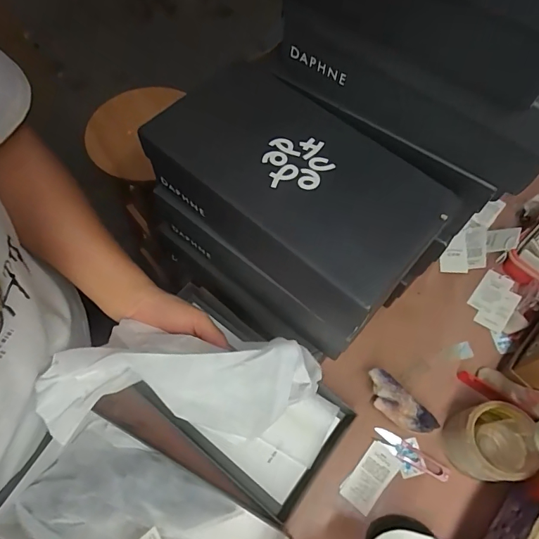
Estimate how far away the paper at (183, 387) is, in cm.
38.4
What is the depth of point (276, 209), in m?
0.409
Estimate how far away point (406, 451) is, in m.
0.553
